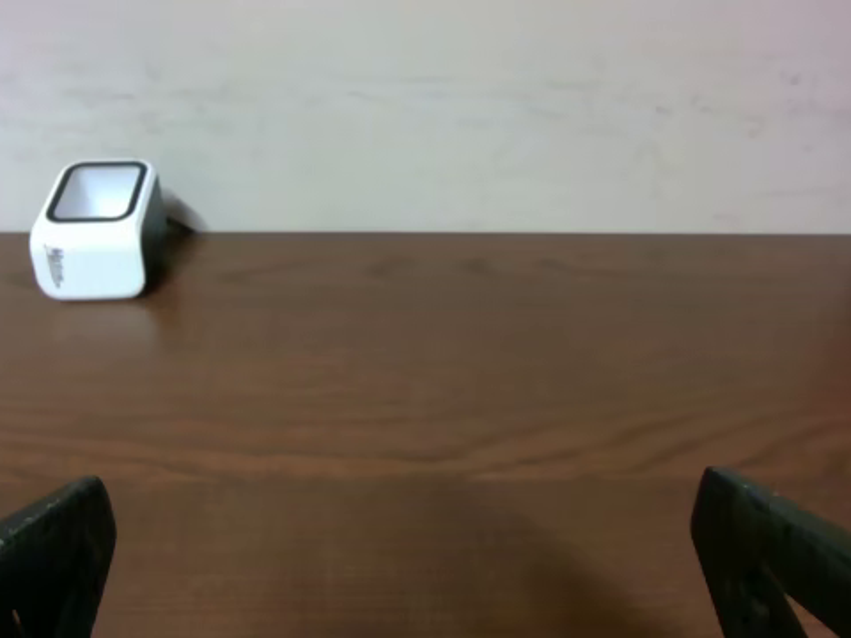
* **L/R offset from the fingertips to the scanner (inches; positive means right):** -9
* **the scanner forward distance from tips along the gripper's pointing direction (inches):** 14
